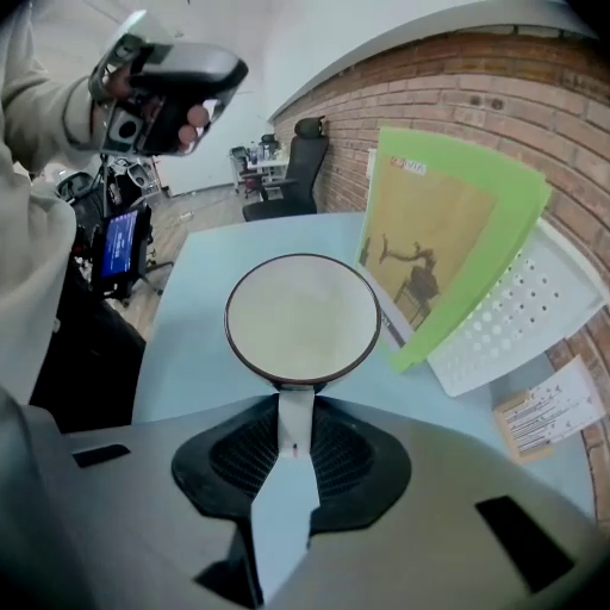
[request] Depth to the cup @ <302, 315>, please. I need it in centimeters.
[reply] 9.5 centimeters
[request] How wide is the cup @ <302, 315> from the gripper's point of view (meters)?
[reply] 0.083 meters
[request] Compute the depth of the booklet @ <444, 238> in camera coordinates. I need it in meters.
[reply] 0.111 meters
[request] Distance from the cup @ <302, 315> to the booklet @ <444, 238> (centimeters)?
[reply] 12.7 centimeters
